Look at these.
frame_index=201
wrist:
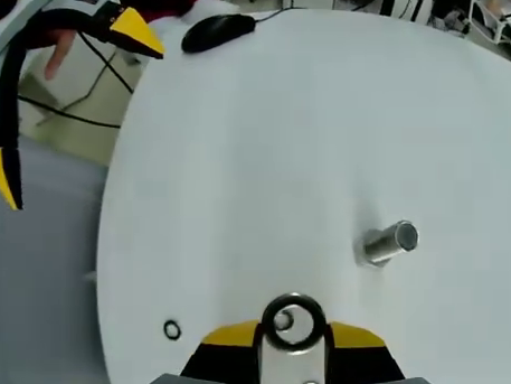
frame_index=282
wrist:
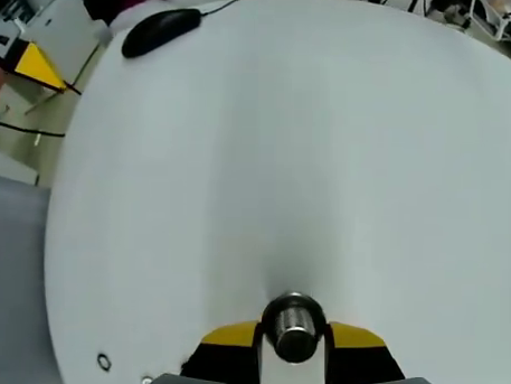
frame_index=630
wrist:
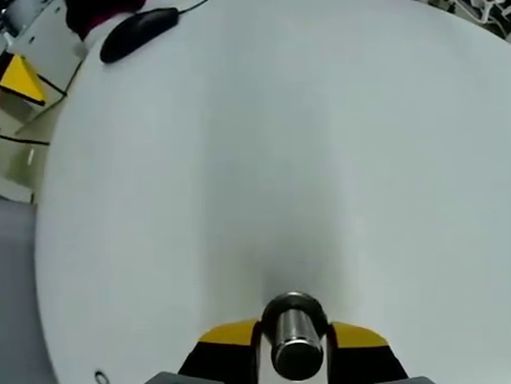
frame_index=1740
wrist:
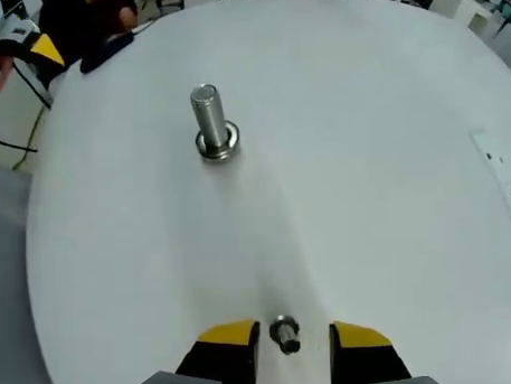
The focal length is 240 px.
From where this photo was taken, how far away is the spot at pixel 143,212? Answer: roughly 18.6 cm
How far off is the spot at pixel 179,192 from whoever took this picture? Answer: roughly 19.1 cm
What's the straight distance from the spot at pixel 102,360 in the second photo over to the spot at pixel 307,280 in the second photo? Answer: roughly 20.3 cm
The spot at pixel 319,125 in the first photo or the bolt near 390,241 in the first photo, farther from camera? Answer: the spot at pixel 319,125 in the first photo
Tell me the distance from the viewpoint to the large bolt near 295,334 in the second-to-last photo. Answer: roughly 7.3 cm
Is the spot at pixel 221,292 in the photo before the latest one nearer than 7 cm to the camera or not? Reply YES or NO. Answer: NO
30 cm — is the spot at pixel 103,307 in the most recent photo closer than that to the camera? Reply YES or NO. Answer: YES
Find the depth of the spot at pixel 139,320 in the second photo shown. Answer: roughly 15.2 cm
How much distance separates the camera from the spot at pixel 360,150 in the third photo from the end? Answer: roughly 17.2 cm
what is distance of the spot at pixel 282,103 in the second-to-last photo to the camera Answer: roughly 17.2 cm
